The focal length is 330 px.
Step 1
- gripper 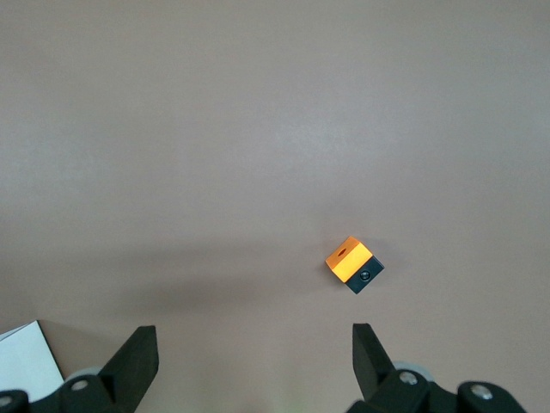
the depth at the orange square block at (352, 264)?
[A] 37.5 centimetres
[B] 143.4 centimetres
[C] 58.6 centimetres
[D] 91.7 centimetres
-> [C] 58.6 centimetres
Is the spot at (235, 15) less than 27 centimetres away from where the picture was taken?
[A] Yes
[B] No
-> [B] No
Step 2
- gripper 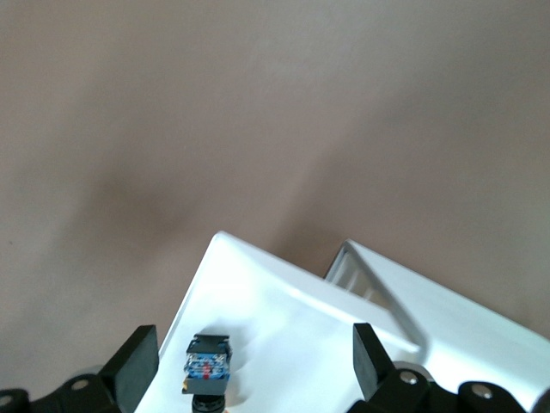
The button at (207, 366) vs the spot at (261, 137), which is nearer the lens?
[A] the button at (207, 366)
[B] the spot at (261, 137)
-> [A] the button at (207, 366)
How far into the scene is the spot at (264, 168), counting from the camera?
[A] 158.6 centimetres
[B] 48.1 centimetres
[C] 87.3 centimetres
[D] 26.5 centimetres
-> [B] 48.1 centimetres
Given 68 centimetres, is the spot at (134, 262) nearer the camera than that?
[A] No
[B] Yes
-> [B] Yes
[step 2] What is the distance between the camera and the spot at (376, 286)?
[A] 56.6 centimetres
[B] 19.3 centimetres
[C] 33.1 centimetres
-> [C] 33.1 centimetres
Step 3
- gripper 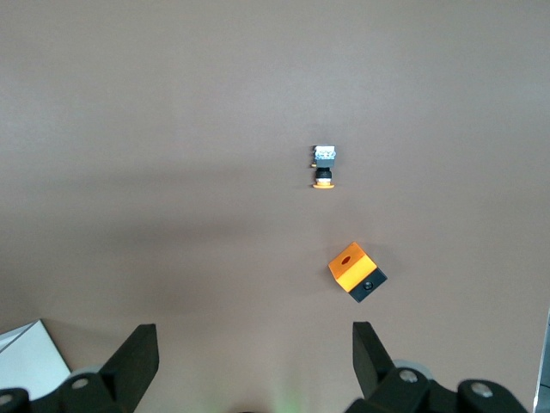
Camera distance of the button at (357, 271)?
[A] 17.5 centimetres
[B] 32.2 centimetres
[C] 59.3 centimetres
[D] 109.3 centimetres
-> [C] 59.3 centimetres
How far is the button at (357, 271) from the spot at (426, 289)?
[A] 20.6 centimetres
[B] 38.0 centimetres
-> [A] 20.6 centimetres
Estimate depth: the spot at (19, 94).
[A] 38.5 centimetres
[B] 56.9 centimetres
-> [B] 56.9 centimetres
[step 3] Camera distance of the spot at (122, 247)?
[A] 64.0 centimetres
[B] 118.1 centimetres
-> [A] 64.0 centimetres
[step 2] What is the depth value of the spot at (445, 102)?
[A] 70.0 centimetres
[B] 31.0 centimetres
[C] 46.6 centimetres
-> [C] 46.6 centimetres
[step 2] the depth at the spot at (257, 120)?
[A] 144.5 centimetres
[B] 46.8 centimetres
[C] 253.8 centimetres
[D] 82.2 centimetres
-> [B] 46.8 centimetres
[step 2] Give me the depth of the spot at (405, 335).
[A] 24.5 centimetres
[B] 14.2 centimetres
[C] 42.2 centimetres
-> [A] 24.5 centimetres
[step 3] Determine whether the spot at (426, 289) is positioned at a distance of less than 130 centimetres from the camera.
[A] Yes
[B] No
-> [A] Yes
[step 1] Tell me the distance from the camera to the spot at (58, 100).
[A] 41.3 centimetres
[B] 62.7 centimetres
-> [B] 62.7 centimetres
